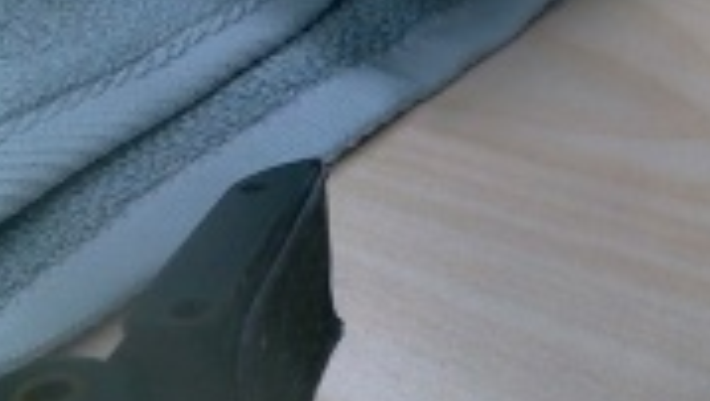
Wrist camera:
The distance between the lens and the spot at pixel (x=537, y=307) is 5 inches.
As far as I can tell, the towel seen at (x=53, y=33) is 7 inches from the camera.
The z-distance from the camera to the spot at pixel (x=188, y=156) is 7 inches.
